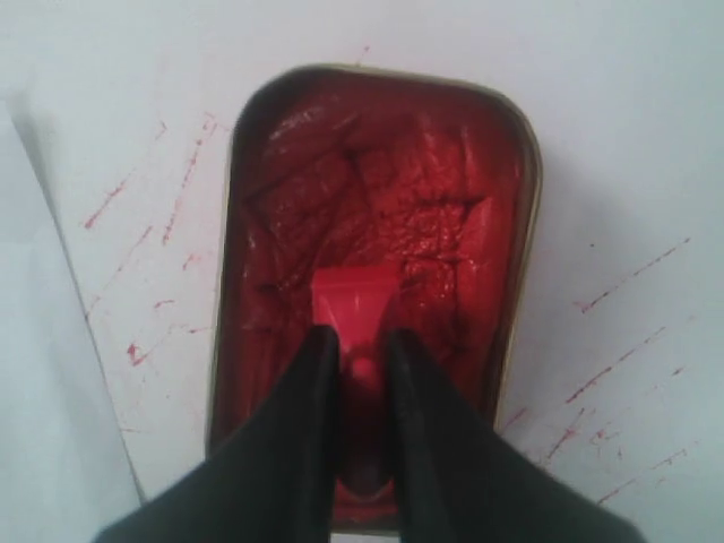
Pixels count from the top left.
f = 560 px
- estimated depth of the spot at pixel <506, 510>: 0.060 metres
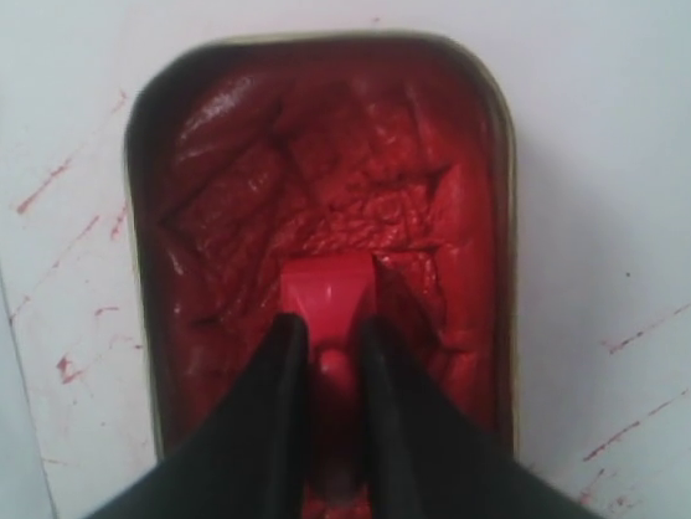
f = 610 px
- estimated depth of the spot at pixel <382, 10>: 0.136 metres
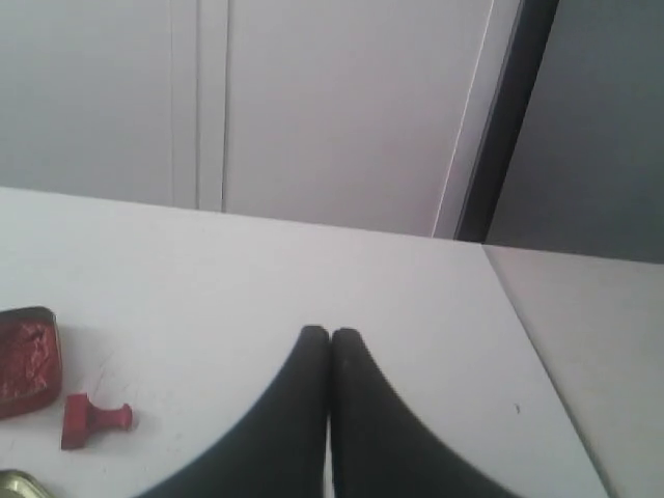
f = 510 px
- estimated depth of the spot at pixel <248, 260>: 0.690 metres
